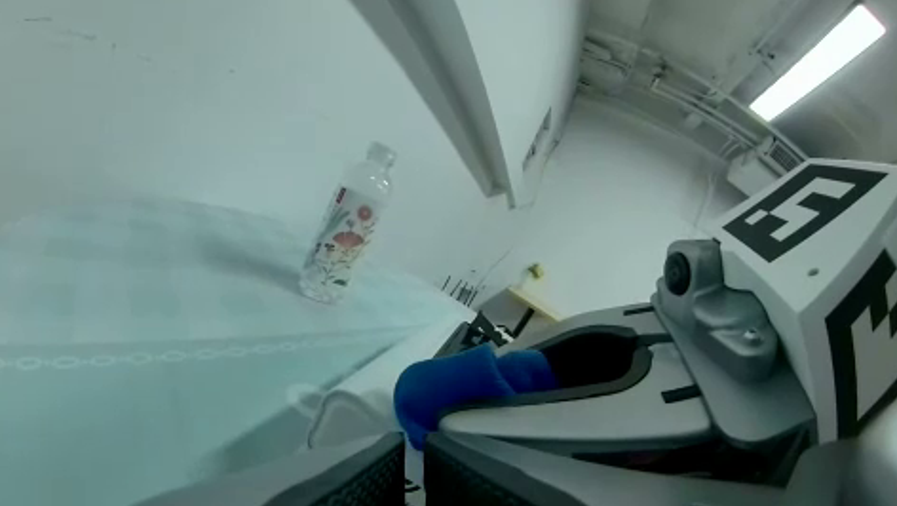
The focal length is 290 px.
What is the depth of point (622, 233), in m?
2.44
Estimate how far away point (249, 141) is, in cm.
53.4
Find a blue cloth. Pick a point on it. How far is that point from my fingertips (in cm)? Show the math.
Where the fingertips would meet: at (427, 427), depth ~ 11.0 cm
Blue cloth: at (434, 387), depth ~ 12.4 cm
Ahead = object depth - fingertip depth = 12.4 - 11.0 = 1.4 cm
Right of the fingertips ~ 0.4 cm
Down from the fingertips ~ -1.3 cm
Straight-line distance = sqrt(ahead**2 + right**2 + down**2) = sqrt(1.4**2 + 0.4**2 + (-1.3)**2) = 2.0 cm
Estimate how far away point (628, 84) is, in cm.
199.5
